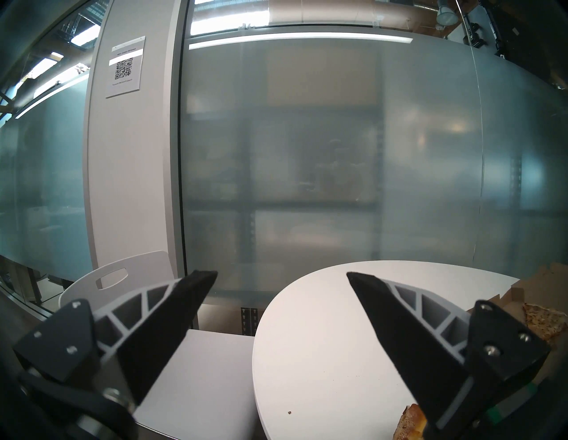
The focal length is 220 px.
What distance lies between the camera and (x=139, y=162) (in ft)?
2.94

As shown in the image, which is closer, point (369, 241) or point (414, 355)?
point (414, 355)

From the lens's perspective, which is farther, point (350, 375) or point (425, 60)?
point (425, 60)

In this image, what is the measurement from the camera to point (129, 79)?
2.768 ft

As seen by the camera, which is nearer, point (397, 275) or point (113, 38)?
point (397, 275)

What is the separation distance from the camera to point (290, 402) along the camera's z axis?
0.868 ft

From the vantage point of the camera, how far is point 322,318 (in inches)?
18.42

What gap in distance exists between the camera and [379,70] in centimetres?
80.5

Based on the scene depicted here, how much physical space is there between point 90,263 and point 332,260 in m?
1.40

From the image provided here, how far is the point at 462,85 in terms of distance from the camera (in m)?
0.76

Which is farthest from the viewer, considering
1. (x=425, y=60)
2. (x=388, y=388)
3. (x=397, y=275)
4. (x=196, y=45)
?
(x=196, y=45)

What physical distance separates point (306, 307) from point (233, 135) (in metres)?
0.74

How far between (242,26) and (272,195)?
30.49 inches

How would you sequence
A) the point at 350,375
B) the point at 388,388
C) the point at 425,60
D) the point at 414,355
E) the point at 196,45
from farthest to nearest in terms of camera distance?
the point at 196,45, the point at 425,60, the point at 350,375, the point at 388,388, the point at 414,355

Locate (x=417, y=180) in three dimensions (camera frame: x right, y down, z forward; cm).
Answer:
(56.0, -15.9, 85.6)

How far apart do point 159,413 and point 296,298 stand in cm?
39.1

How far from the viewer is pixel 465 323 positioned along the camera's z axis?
0.190 ft

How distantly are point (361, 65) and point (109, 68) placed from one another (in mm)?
1191

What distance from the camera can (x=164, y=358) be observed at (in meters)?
0.07

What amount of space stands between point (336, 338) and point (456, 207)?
2.748ft

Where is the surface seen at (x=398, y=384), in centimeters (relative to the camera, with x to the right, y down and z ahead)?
(17.6, 25.2, 28.2)

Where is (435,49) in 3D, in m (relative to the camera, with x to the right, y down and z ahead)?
(0.665, -0.741, 0.755)

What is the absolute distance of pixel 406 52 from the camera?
2.550ft
